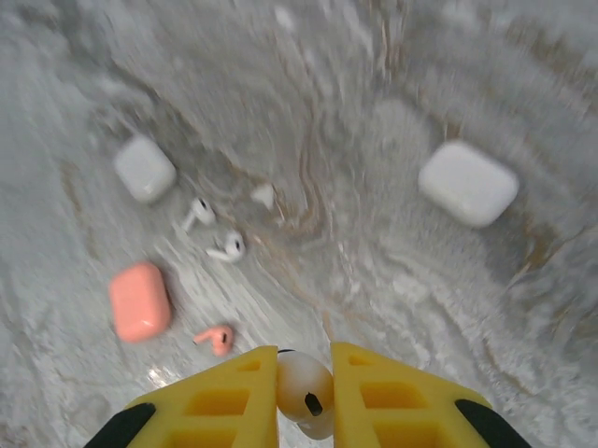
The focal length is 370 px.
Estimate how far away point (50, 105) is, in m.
0.397
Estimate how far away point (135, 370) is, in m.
0.286
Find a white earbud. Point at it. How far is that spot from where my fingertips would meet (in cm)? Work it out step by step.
Where the fingertips would meet: pixel (304, 362), depth ~ 9.3 cm
White earbud: pixel (234, 251), depth ~ 27.9 cm
Forward = object depth - fingertip depth = 27.9 - 9.3 = 18.6 cm
Right of the fingertips ~ -5.2 cm
Down from the fingertips ~ -1.5 cm
Total distance = sqrt(forward**2 + right**2 + down**2) = sqrt(18.6**2 + (-5.2)**2 + (-1.5)**2) = 19.4 cm
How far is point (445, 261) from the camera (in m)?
0.249
